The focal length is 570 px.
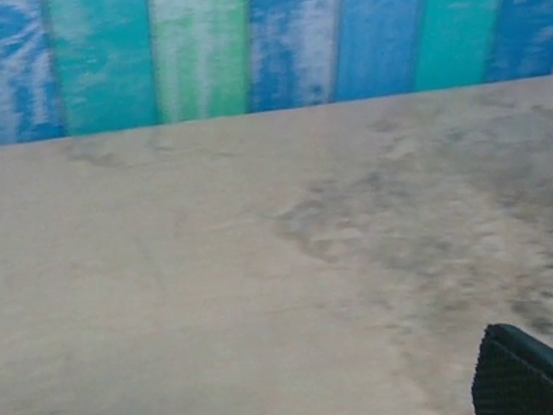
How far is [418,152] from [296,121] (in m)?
0.12

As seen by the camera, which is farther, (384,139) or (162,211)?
(384,139)

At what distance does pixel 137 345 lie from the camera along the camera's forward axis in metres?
0.33

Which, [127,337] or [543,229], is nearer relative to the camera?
[127,337]

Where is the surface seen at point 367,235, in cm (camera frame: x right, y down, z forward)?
(6.5, 1.9, 42.5)

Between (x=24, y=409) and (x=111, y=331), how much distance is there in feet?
0.21

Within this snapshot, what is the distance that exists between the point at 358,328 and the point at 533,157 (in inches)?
10.80

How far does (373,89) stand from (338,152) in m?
0.15

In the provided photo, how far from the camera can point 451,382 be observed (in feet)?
1.07

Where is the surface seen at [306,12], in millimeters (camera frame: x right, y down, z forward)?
(30, -195, 562)

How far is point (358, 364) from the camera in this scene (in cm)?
33.0

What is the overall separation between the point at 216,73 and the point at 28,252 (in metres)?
0.27

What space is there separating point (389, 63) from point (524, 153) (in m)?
0.17

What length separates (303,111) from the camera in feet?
1.93

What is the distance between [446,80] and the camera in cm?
66.1

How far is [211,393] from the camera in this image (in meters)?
0.31

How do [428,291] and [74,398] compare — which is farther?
[428,291]

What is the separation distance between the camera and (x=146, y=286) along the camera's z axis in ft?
1.21

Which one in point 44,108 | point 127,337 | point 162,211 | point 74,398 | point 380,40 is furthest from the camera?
point 380,40

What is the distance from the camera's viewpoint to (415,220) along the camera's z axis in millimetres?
442

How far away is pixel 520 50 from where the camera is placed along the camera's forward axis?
67.3 cm

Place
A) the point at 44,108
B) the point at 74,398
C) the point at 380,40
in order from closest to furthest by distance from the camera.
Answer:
the point at 74,398, the point at 44,108, the point at 380,40

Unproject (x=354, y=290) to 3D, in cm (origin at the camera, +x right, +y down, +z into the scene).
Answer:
(4.9, 5.3, 37.8)
